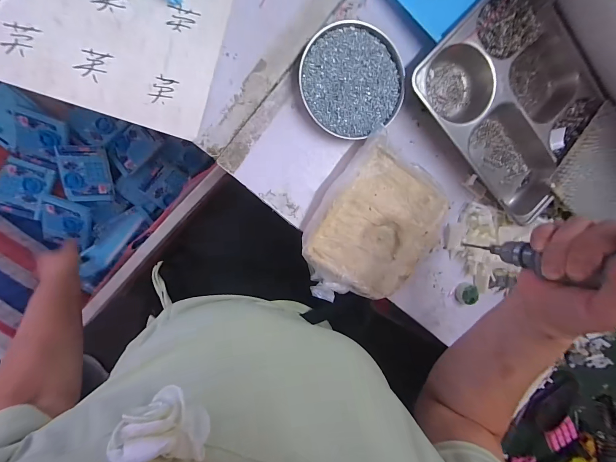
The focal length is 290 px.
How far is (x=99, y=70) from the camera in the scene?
33.0cm

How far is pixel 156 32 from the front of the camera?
335mm

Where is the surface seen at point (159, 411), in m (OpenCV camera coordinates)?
(-0.088, 0.108, 0.174)

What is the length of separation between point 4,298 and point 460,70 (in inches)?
41.07

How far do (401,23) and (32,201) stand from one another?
1098 millimetres

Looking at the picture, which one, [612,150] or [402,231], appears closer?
[402,231]

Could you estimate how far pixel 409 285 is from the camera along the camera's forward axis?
1.482 feet

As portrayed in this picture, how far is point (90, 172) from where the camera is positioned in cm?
86.4

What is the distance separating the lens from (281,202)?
0.398 meters

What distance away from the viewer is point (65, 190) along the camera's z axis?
0.859m

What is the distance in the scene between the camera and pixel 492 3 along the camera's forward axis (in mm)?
374

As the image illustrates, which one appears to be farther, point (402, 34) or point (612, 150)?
point (612, 150)

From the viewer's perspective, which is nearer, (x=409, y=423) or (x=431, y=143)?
(x=409, y=423)

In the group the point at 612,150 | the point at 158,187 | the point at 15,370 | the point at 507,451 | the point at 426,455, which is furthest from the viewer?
the point at 158,187

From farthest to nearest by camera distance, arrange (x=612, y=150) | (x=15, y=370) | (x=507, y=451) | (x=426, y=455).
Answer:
(x=507, y=451)
(x=612, y=150)
(x=15, y=370)
(x=426, y=455)

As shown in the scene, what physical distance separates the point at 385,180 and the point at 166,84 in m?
0.296

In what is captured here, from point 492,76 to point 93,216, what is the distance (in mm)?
1060

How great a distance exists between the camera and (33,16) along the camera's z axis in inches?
12.35

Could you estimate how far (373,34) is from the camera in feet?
1.202

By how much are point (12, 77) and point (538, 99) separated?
69.3cm

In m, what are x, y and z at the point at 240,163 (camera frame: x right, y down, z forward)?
(-0.088, -0.088, 0.378)

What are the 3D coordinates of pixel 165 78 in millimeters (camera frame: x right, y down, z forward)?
(-168, -180, 343)
